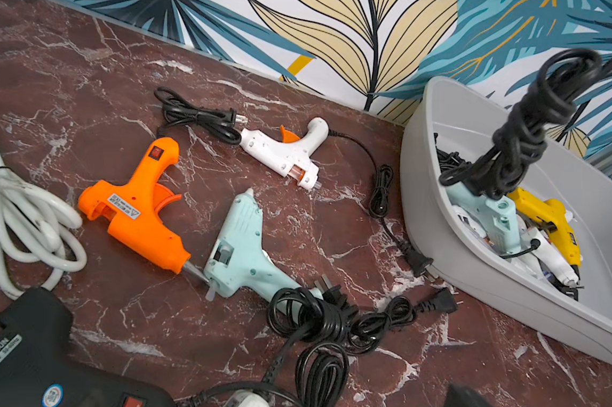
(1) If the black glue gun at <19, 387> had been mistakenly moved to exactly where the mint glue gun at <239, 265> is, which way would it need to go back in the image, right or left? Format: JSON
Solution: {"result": "left"}
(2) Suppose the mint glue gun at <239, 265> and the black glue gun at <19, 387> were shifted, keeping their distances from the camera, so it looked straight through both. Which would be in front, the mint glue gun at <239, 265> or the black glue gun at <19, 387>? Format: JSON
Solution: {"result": "the black glue gun"}
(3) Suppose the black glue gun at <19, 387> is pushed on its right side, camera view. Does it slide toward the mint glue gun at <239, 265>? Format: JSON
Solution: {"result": "no"}
